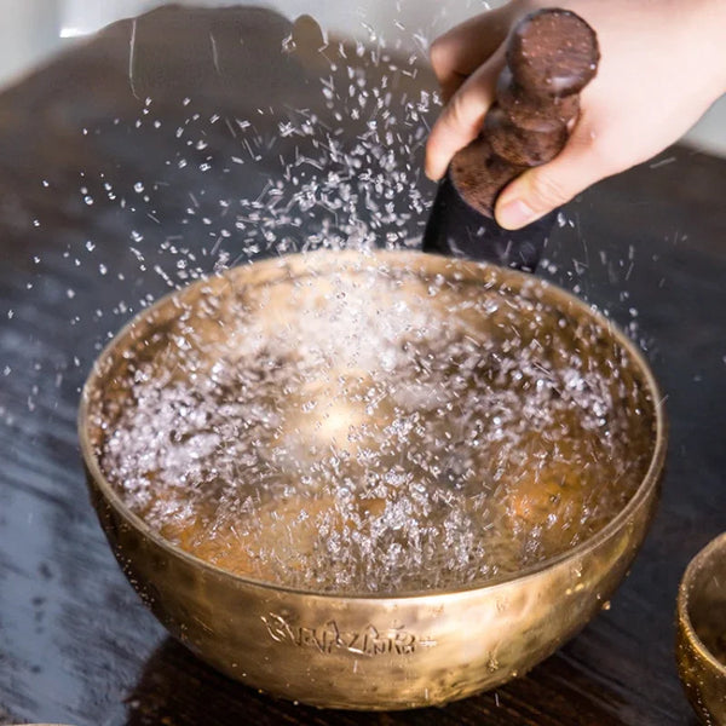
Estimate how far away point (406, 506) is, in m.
0.564
